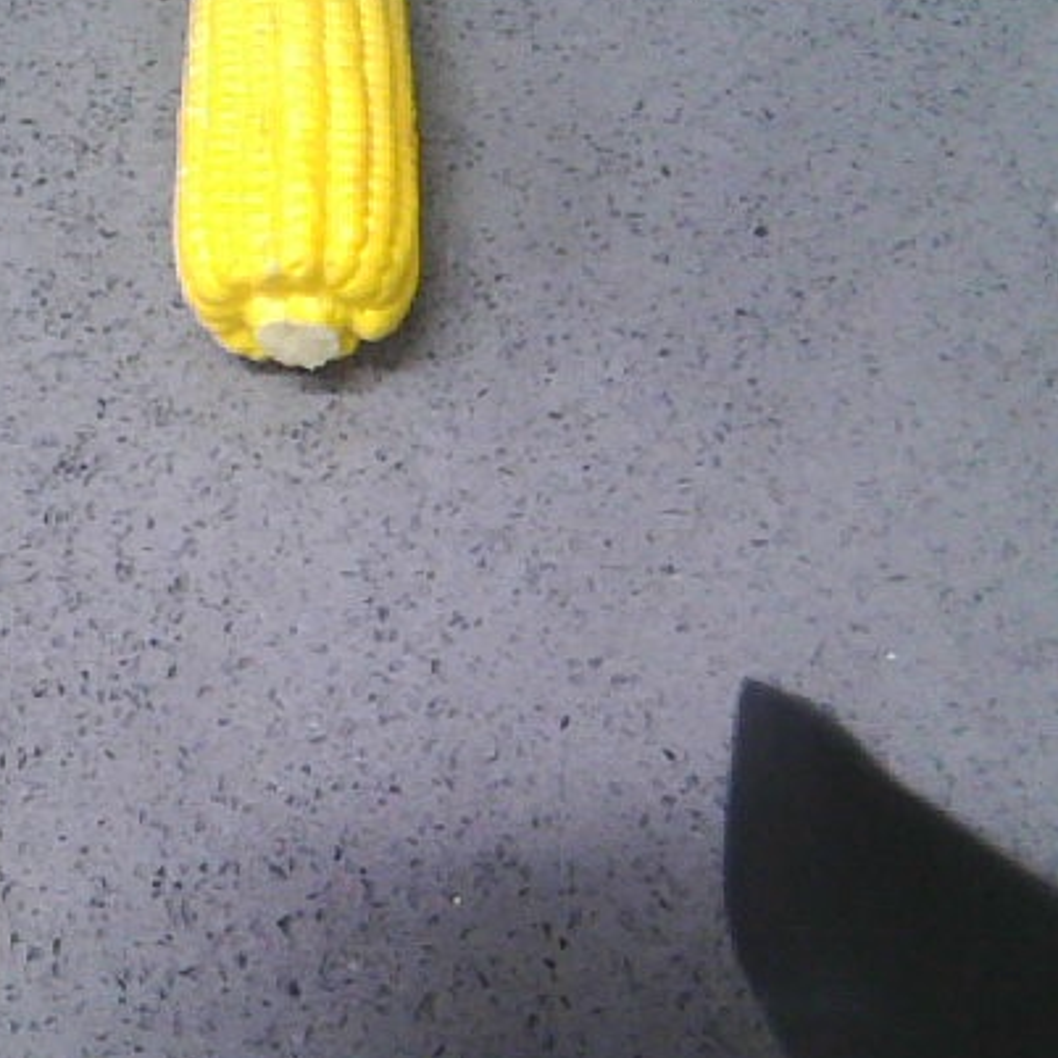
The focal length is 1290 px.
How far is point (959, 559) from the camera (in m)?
0.27
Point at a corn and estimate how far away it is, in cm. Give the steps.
Pixel: (298, 127)
Edge pixels: (180, 122), (414, 122)
Size in the image = 414 - 180 = 234 px
Physical size: about 4.9 cm
Depth = focal length * physical size / size in the image = 1290 * 4.9 / 234 = 27.0 cm
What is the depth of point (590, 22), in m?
0.34
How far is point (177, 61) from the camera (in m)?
0.33
